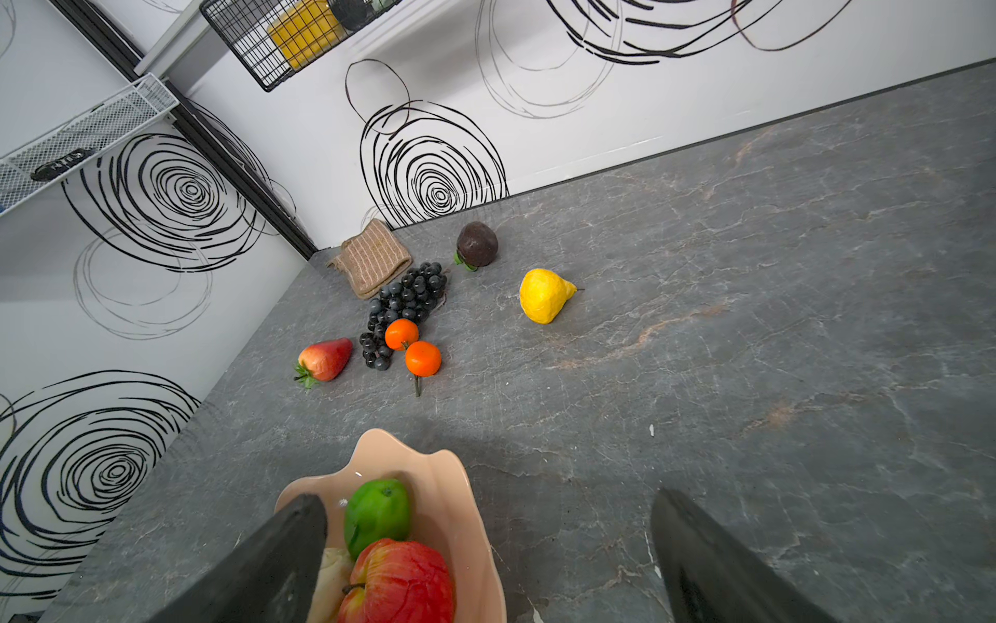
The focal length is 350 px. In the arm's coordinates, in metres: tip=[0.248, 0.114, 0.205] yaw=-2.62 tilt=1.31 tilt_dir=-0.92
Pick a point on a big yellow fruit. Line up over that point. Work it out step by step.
Big yellow fruit: pixel (544, 290)
Spot straight below the gripper: (621, 614)
Gap right in the picture ~ -0.003 m
Gap up in the picture ~ 0.244 m
Picture right, in the arm's axes = (cos(yaw), sin(yaw)) = (cos(-2.62), sin(-2.62)) = (-0.867, -0.498)
Picture up, in the arm's axes = (-sin(yaw), cos(yaw)) = (0.498, -0.867)
Move = gap right * picture right + gap up * picture up = -0.003 * (-0.867, -0.498) + 0.244 * (0.498, -0.867) = (0.124, -0.210) m
New position = tip + move = (0.248, 0.114) + (0.124, -0.210) = (0.372, -0.096) m
Distance to move = sqrt(0.124**2 + (-0.210)**2) = 0.244 m
Already lined up (within 0.02 m)? 0.244 >= 0.02, so no
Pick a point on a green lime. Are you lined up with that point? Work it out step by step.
Green lime: pixel (378, 513)
Spot straight below the gripper: (621, 614)
Gap right in the picture ~ -0.153 m
Gap up in the picture ~ 0.058 m
Picture right, in the arm's axes = (cos(yaw), sin(yaw)) = (cos(-2.62), sin(-2.62)) = (-0.867, -0.498)
Picture up, in the arm's axes = (-sin(yaw), cos(yaw)) = (0.498, -0.867)
Move = gap right * picture right + gap up * picture up = -0.153 * (-0.867, -0.498) + 0.058 * (0.498, -0.867) = (0.162, 0.026) m
New position = tip + move = (0.248, 0.114) + (0.162, 0.026) = (0.410, 0.140) m
Distance to move = sqrt(0.162**2 + 0.026**2) = 0.164 m
Lined up (within 0.02 m)? 0.164 >= 0.02, so no
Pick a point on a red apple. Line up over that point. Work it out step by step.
Red apple: pixel (399, 587)
Spot straight below the gripper: (621, 614)
Gap right in the picture ~ -0.123 m
Gap up in the picture ~ 0.013 m
Picture right, in the arm's axes = (cos(yaw), sin(yaw)) = (cos(-2.62), sin(-2.62)) = (-0.867, -0.498)
Picture up, in the arm's axes = (-sin(yaw), cos(yaw)) = (0.498, -0.867)
Move = gap right * picture right + gap up * picture up = -0.123 * (-0.867, -0.498) + 0.013 * (0.498, -0.867) = (0.113, 0.050) m
New position = tip + move = (0.248, 0.114) + (0.113, 0.050) = (0.361, 0.164) m
Distance to move = sqrt(0.113**2 + 0.050**2) = 0.124 m
Already lined up (within 0.02 m)? 0.124 >= 0.02, so no
